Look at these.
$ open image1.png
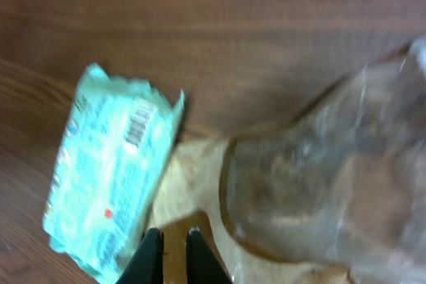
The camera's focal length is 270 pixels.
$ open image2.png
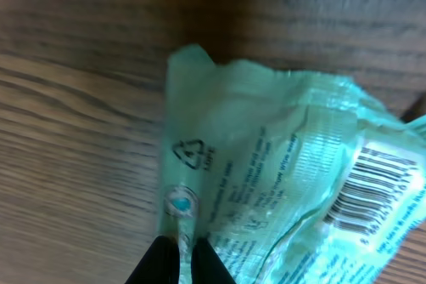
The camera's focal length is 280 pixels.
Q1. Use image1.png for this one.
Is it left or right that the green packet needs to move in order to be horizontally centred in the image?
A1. Right

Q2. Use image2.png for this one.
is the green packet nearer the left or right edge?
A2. Right

